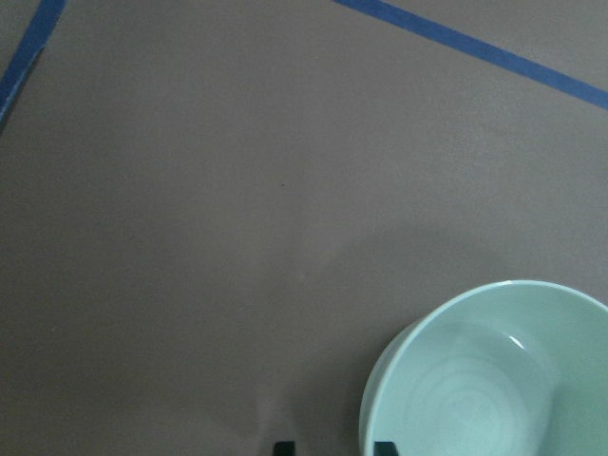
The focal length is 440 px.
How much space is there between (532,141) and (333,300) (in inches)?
5.01

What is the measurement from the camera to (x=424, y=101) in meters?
0.21

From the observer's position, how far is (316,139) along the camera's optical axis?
19.9 centimetres

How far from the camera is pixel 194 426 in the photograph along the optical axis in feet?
0.57

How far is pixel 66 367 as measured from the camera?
0.17 meters

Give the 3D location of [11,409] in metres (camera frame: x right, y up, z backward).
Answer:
(-0.109, -0.067, -0.164)

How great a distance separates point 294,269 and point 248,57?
3.86 inches

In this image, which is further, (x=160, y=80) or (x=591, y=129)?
(x=591, y=129)

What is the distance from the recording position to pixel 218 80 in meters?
0.20

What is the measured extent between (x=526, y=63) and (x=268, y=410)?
0.682 feet

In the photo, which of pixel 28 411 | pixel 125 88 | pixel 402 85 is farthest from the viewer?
pixel 402 85

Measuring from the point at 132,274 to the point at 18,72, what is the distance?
0.10 metres

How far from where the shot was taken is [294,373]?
0.18m

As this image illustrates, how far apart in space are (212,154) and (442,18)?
5.26 inches

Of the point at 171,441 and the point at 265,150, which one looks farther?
the point at 265,150

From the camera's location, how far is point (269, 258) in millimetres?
188

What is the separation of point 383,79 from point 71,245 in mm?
155

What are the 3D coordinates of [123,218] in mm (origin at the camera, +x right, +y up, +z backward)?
(-74, 5, -181)

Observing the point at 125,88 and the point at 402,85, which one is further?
the point at 402,85

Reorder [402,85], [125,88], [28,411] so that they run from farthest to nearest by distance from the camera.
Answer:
[402,85]
[125,88]
[28,411]

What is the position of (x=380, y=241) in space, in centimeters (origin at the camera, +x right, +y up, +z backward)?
(3.4, -0.5, -19.7)

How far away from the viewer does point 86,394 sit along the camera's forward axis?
169mm

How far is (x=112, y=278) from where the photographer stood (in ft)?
0.58
